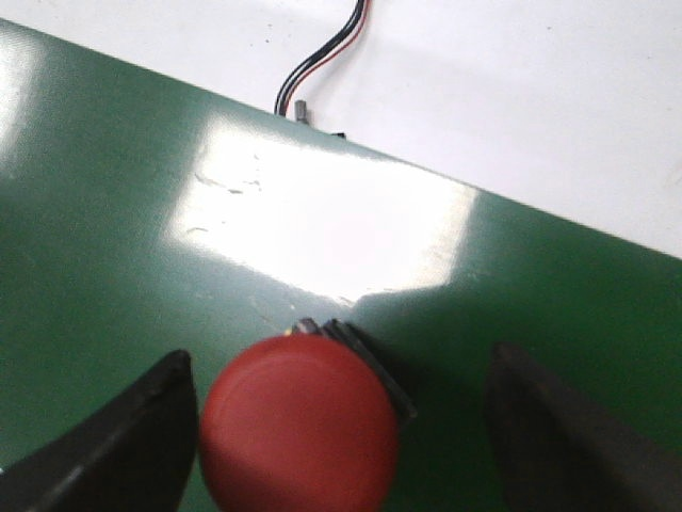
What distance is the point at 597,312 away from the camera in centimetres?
16.4

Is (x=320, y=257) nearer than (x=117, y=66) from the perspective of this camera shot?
Yes

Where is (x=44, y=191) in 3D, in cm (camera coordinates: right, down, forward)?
(-10.9, -1.9, 19.6)

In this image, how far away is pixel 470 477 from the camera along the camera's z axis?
16.1 centimetres

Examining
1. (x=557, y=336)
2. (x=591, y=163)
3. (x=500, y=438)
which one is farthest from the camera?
(x=591, y=163)

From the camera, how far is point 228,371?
0.10 m

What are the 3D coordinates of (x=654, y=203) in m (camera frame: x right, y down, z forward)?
(0.141, -0.018, 0.235)

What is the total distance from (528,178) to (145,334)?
177mm

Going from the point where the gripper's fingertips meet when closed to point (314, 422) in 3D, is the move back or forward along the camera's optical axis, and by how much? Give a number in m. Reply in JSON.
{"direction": "back", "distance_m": 0.021}

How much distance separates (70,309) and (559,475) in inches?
6.55

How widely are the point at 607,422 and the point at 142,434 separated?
74mm

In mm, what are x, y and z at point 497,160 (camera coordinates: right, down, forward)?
(75, -39, 247)

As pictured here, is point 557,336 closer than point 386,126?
Yes

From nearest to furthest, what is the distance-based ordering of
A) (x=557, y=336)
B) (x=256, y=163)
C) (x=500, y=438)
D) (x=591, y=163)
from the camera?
1. (x=500, y=438)
2. (x=557, y=336)
3. (x=256, y=163)
4. (x=591, y=163)

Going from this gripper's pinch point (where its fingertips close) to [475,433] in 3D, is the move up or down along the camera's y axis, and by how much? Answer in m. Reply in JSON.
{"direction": "down", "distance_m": 0.027}

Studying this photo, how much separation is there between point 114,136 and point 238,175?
0.05 meters

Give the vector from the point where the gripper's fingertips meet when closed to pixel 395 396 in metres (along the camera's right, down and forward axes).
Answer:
(0.013, 0.010, 0.028)

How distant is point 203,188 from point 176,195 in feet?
0.03

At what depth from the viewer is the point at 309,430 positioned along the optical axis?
0.10 m

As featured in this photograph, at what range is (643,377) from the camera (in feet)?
0.52

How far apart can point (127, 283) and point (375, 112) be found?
0.464 ft

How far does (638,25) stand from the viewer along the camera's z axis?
0.824ft

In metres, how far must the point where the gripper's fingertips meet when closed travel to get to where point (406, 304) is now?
0.06

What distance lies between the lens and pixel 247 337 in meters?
0.18

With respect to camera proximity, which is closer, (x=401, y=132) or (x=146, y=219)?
(x=146, y=219)

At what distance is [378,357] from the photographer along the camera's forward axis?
0.17m

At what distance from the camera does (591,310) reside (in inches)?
6.47
